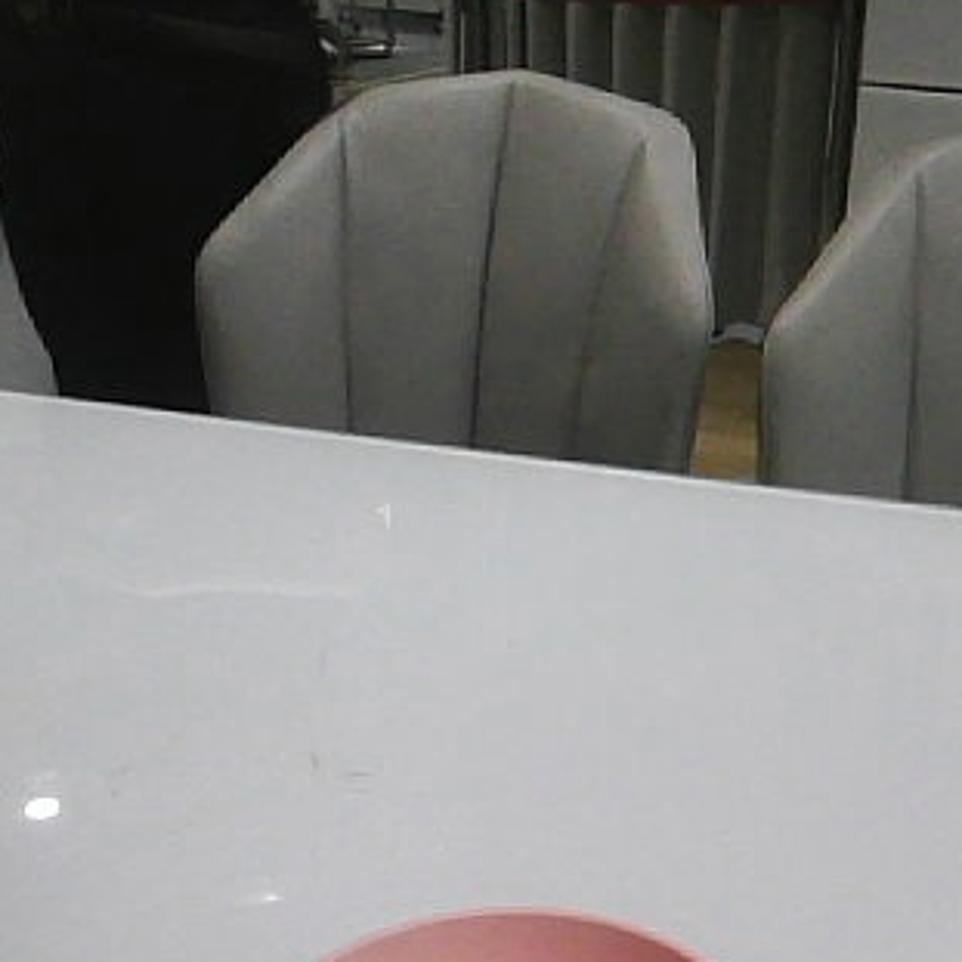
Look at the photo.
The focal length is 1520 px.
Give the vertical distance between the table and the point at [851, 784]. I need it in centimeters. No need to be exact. 0 cm.
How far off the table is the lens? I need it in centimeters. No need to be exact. 31 cm.
